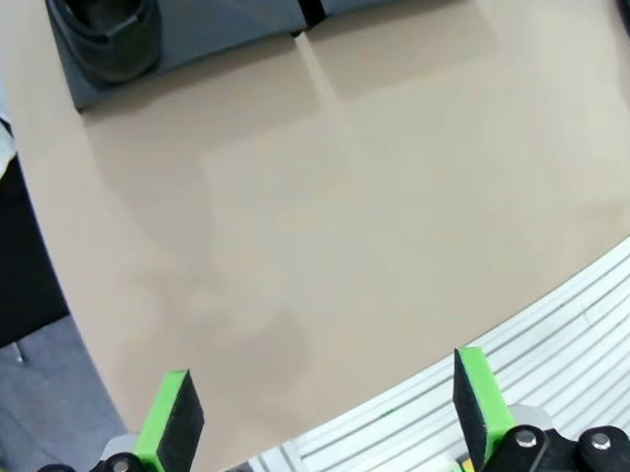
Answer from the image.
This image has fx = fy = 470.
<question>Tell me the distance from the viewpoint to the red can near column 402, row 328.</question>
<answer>Not found.</answer>
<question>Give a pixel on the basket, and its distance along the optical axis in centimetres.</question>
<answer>Can't see any basket.</answer>
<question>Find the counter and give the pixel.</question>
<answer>column 329, row 218</answer>
